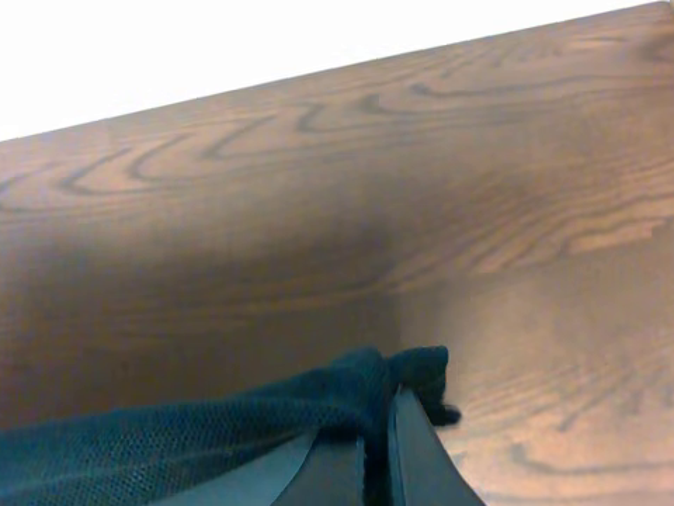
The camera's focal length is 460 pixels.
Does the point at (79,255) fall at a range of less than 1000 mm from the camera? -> Yes
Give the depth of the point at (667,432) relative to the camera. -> About 16 in.
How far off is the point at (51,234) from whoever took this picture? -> Roughly 24 in from the viewpoint.
